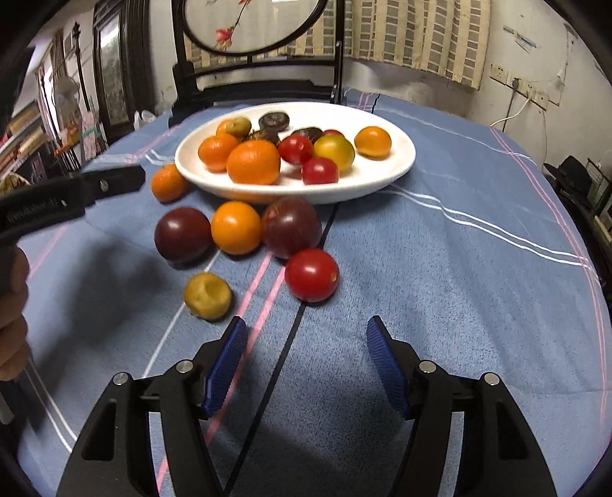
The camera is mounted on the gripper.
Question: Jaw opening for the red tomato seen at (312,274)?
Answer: 29 mm.

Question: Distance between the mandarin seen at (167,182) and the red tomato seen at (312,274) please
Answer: 172 mm.

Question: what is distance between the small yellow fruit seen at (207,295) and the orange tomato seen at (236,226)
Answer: 48 mm.

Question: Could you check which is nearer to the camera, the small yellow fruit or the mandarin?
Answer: The small yellow fruit.

